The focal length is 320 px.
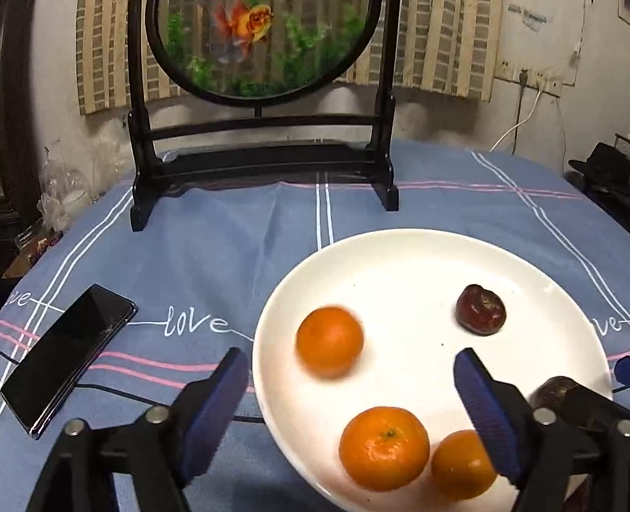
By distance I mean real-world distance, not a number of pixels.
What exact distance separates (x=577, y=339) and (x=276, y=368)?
0.229m

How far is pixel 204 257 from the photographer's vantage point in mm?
302

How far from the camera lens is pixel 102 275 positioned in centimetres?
28.2

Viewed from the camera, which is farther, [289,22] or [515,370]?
[289,22]

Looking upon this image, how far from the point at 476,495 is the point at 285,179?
1.441 ft

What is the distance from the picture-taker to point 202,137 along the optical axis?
0.995 metres

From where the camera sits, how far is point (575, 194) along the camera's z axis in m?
0.431

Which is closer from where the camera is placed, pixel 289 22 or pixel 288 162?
pixel 289 22

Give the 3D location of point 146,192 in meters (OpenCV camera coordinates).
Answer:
(-0.237, -0.090, 0.396)

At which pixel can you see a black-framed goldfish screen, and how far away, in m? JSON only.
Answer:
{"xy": [267, 20], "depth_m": 0.314}

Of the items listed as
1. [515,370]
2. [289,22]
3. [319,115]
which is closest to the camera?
[515,370]

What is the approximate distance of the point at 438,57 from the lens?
731 mm

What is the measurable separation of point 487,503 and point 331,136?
3.464ft

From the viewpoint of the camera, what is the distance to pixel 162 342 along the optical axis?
8.75 inches

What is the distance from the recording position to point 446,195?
1.351 ft

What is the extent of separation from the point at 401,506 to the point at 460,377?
0.270 ft

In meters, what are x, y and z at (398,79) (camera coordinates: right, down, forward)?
(0.248, -0.560, 0.866)

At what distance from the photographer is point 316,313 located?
0.193 m
